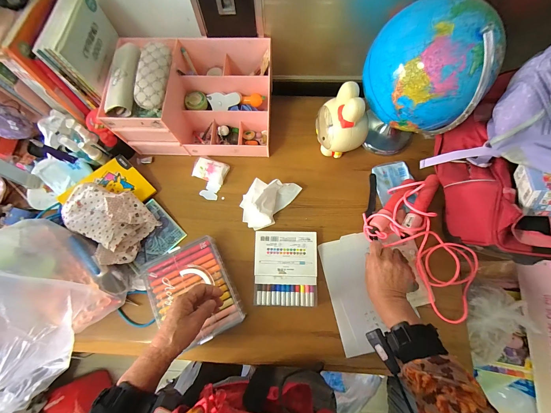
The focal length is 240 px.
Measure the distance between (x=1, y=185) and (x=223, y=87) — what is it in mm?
625

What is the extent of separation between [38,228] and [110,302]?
20.4cm

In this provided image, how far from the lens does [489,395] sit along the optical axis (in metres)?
0.577

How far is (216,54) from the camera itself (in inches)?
24.01

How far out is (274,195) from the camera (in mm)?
596

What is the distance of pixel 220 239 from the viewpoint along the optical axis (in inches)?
23.78

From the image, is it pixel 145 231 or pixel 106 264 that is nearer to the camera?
pixel 106 264

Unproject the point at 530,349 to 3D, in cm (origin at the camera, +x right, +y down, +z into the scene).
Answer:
(59.9, 33.7, 57.0)

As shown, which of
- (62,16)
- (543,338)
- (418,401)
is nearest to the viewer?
(418,401)

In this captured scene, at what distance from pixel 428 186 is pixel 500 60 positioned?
0.843 ft

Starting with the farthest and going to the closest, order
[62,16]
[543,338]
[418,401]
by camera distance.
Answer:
[543,338] → [62,16] → [418,401]

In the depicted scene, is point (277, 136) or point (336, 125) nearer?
point (336, 125)

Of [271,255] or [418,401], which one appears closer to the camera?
[418,401]

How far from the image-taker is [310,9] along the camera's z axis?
0.620 m

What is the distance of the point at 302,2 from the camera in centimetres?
60.6

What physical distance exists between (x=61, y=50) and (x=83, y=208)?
317 millimetres

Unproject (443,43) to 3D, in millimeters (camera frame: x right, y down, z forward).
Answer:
(253, -246, 366)

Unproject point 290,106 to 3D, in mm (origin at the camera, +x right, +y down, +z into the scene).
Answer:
(44, -289, 702)

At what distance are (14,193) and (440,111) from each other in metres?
1.000

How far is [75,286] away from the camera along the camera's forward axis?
440mm

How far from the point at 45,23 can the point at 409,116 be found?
0.743m

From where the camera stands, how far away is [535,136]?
0.390 meters

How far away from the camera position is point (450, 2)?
36.5 cm
